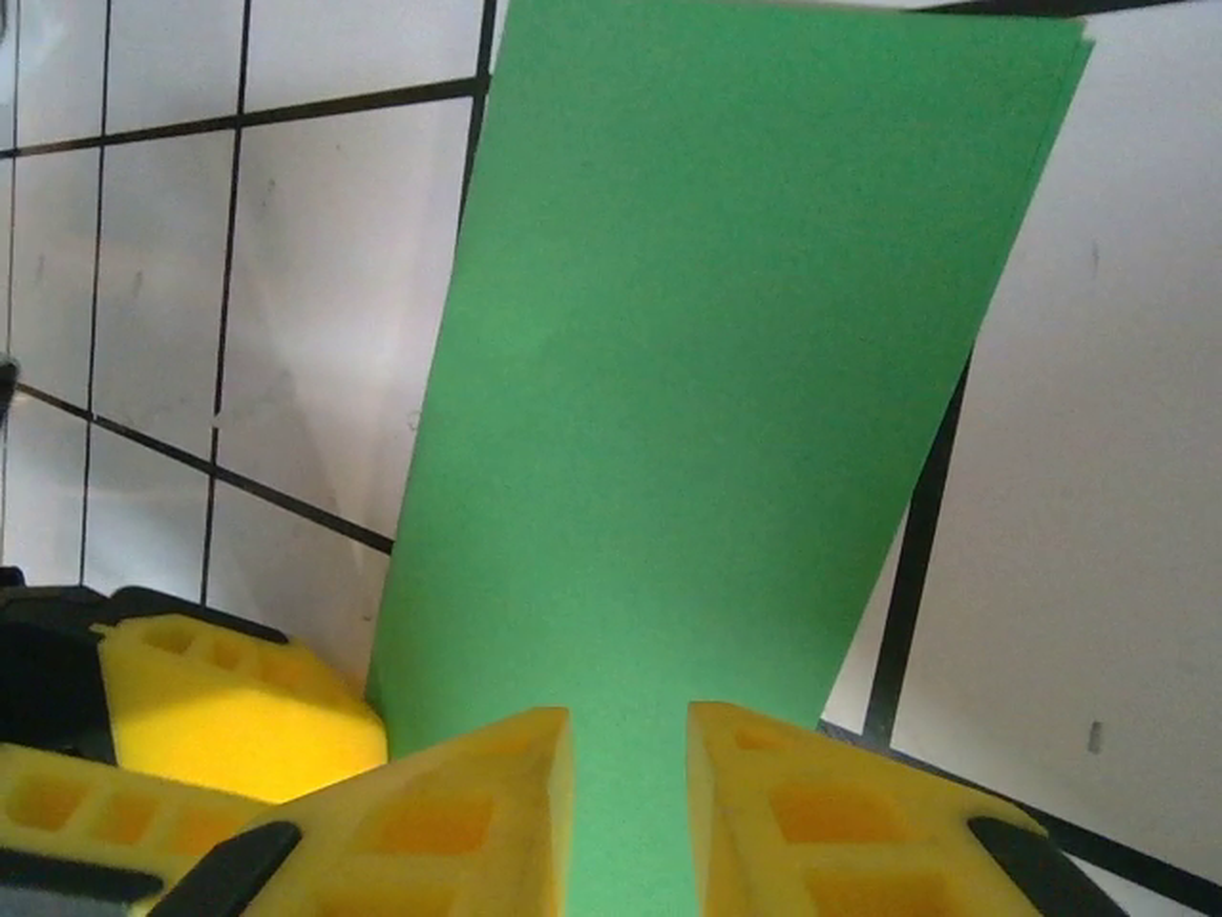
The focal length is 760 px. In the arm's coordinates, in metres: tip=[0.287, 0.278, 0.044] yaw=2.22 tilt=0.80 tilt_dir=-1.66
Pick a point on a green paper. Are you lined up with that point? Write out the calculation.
Green paper: at (745, 214)
Where the gripper would land, going straight down: (749, 691)
Gap right in the picture ≈ 0.003 m
Gap up in the picture ≈ 0.074 m
Picture right, in the arm's axes = (cos(yaw), sin(yaw)) = (cos(2.22), sin(2.22)) = (-0.605, 0.797)
Picture up, in the arm's axes = (-sin(yaw), cos(yaw)) = (-0.797, -0.605)
Move = gap right × picture right + gap up × picture up = 0.003 × (-0.605, 0.797) + 0.074 × (-0.797, -0.605) = (-0.061, -0.042) m
Goal = tip + move = (0.287, 0.278) + (-0.061, -0.042) = (0.226, 0.236) m
Distance to move = √((-0.061)² + (-0.042)²) = 0.074 m
Lined up (within 0.02 m)? 0.074 ≥ 0.02, so no
